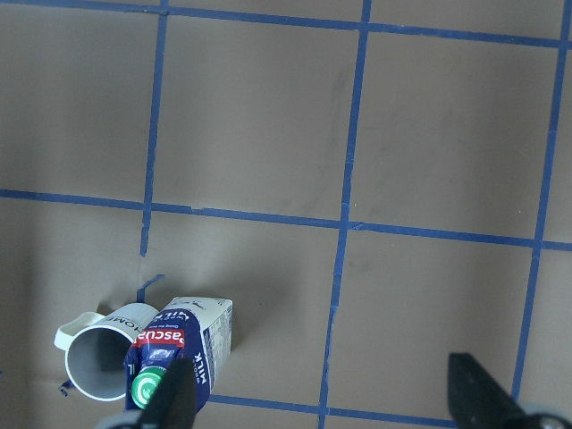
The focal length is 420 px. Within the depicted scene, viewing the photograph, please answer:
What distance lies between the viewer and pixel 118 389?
0.454 metres

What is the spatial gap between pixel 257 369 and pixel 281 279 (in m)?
0.121

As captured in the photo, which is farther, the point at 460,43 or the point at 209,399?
the point at 209,399

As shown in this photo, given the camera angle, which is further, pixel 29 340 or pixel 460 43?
pixel 29 340

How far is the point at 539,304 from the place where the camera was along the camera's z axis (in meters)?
0.510

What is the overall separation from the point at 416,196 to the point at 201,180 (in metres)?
0.263

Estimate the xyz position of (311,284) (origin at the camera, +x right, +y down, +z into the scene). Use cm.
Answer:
(2.9, 8.7, 51.9)

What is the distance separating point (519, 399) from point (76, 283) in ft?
1.902

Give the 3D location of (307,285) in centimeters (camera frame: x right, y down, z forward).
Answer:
(2.4, 8.9, 51.9)

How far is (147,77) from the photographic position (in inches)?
19.97

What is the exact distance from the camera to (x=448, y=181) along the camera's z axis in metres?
0.503

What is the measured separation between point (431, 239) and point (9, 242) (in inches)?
20.93

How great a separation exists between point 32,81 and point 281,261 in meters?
0.381

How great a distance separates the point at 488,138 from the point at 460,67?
3.55 inches

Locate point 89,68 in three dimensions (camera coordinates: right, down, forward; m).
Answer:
(-0.243, -0.179, 0.509)

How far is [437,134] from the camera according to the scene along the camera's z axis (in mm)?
500

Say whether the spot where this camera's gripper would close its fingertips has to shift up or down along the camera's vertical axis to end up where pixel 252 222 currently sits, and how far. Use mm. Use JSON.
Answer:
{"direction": "up", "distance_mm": 48}

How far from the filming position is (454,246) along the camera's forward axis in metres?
0.508

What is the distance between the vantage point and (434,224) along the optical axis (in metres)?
0.507

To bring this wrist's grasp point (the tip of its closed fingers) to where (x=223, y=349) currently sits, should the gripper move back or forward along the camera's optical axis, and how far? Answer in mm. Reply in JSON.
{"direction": "forward", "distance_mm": 311}

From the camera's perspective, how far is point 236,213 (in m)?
0.515

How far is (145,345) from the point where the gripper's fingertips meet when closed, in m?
0.253

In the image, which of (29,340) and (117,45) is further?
(29,340)

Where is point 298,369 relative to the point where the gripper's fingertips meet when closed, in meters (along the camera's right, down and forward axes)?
(0.002, 0.139, 0.367)

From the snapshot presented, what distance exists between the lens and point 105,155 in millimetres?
516
